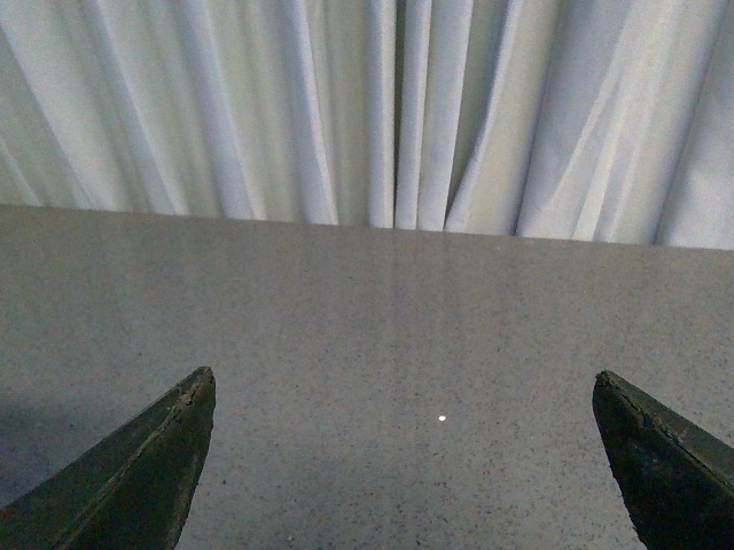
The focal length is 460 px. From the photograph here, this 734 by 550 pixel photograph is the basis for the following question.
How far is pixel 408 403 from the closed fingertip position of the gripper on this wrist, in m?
0.31

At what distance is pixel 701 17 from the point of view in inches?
18.93

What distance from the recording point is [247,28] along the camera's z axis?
23.58 inches

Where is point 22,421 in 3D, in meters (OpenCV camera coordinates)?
(-0.303, 0.124, 0.397)

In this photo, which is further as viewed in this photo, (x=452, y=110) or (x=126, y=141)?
(x=126, y=141)

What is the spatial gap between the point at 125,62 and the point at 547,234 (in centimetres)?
63.7

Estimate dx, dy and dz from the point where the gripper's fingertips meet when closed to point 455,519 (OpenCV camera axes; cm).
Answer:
(5.2, 13.9, 20.5)

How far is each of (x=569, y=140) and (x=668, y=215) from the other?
0.614 ft

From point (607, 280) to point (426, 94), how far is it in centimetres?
31.9

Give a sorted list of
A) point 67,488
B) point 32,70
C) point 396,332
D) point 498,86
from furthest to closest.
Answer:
point 32,70 → point 498,86 → point 396,332 → point 67,488

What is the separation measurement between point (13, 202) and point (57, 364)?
55.6cm

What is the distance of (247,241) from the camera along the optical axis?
677 mm

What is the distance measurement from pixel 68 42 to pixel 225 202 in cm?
31.1

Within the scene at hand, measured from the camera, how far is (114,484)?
0.07 m

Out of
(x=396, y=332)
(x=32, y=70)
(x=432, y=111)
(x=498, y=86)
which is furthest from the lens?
(x=32, y=70)

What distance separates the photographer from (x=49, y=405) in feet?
1.35

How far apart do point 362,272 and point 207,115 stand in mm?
329

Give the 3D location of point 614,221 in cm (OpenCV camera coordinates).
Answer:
(33.9, -8.1, 62.3)

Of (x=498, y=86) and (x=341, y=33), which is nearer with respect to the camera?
(x=498, y=86)

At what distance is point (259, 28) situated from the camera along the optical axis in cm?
59.2

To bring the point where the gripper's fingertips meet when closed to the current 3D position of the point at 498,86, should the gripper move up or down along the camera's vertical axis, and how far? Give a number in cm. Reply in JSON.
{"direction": "up", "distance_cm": 25.3}

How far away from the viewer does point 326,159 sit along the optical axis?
2.167 feet

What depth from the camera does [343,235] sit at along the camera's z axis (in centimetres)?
67.9

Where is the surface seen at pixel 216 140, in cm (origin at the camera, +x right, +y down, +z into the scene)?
(-22.5, -20.9, 67.8)

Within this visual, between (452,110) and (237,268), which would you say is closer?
(452,110)

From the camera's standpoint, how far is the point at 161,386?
0.42 meters

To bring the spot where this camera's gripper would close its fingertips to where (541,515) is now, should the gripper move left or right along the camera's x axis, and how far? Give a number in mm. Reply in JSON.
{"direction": "right", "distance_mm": 110}
